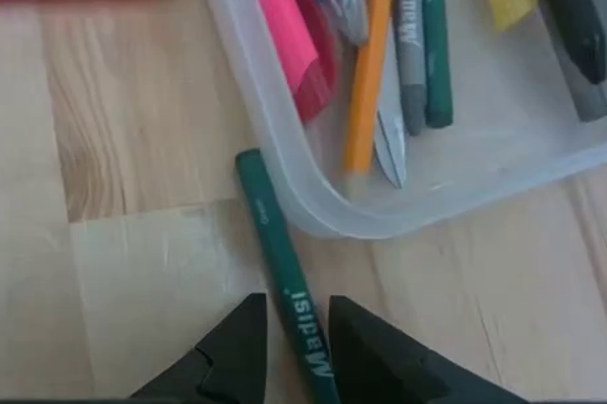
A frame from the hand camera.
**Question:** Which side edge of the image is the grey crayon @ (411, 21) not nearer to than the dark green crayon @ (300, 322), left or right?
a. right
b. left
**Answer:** b

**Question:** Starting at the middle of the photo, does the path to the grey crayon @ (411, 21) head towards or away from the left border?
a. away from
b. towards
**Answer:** a

